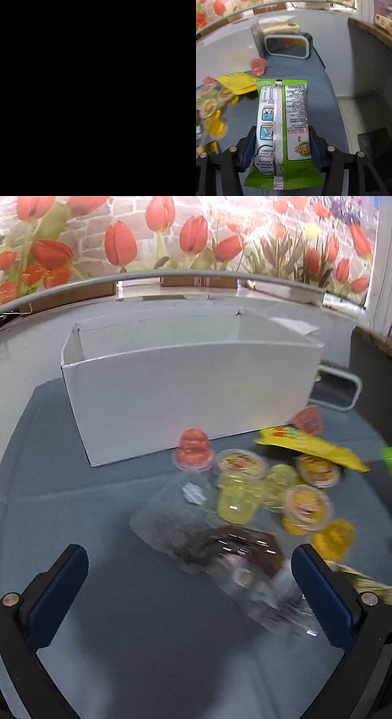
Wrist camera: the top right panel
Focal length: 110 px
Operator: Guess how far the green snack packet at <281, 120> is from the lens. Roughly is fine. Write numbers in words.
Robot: eleven centimetres
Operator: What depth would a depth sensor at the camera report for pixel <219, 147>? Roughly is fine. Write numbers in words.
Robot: fourteen centimetres
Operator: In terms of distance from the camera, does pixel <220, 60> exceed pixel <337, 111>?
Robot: yep
